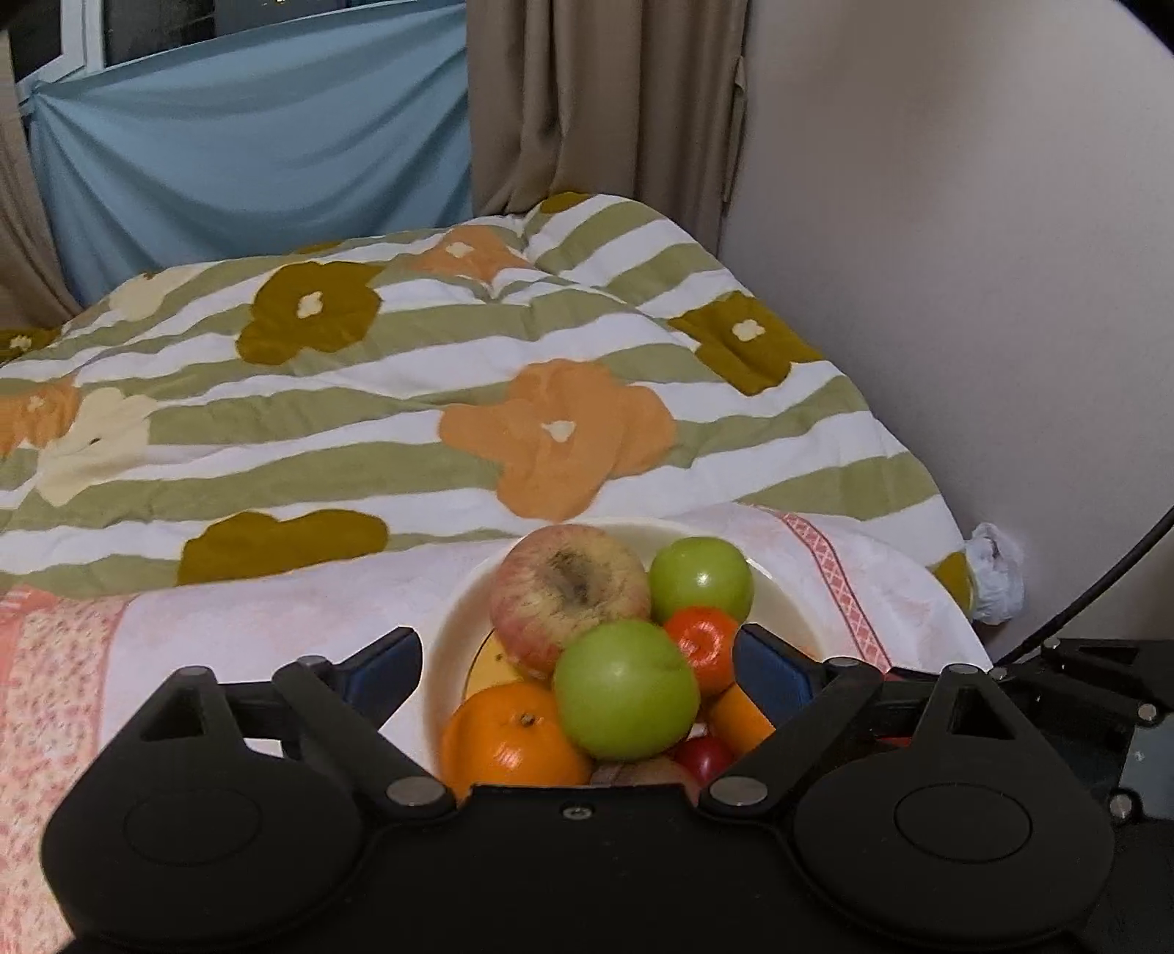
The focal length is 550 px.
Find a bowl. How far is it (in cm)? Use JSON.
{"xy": [458, 641], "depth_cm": 25.2}
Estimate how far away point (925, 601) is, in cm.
29.2
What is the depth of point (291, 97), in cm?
86.1
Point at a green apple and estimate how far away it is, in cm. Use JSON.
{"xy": [625, 687], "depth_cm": 17.9}
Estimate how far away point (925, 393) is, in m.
0.808
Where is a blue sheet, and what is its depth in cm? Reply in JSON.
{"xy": [328, 127], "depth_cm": 95.4}
